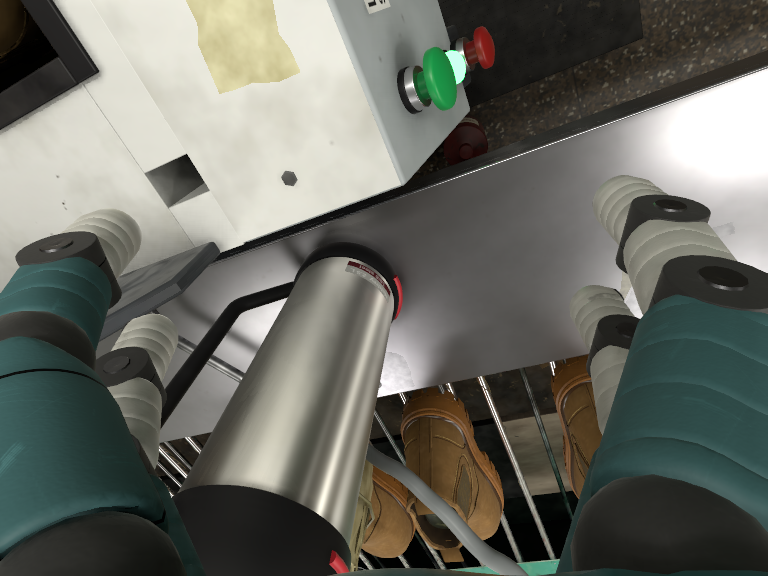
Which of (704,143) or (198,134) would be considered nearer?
(198,134)

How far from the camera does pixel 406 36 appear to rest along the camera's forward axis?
1.024ft

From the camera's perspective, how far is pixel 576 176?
0.412 m

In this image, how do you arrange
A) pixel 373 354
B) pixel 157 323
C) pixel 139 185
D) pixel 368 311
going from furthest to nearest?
pixel 368 311 > pixel 373 354 > pixel 139 185 > pixel 157 323

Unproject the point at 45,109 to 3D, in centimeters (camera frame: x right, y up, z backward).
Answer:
(-23.1, 12.2, -29.7)

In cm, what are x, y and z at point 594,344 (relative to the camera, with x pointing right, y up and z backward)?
(6.1, -1.6, -12.5)

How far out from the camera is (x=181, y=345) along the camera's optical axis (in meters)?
0.548

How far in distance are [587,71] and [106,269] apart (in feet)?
3.863

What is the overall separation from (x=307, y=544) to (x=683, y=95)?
438mm

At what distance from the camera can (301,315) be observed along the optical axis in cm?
37.2

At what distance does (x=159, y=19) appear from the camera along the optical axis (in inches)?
10.16

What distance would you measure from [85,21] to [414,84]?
0.672 ft

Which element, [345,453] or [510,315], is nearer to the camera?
[345,453]

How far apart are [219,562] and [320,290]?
236 millimetres

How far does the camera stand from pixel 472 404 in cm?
107.2

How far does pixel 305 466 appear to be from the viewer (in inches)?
10.08

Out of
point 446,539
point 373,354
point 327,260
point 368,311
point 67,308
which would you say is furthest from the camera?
point 446,539

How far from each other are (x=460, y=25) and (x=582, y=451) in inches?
36.88

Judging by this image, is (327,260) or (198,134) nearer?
(198,134)

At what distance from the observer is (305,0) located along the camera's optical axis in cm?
24.3

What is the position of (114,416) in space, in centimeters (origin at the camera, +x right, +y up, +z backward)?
(-3.8, -1.8, -6.1)

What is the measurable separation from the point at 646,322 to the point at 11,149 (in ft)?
1.351

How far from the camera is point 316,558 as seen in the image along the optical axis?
0.732 ft
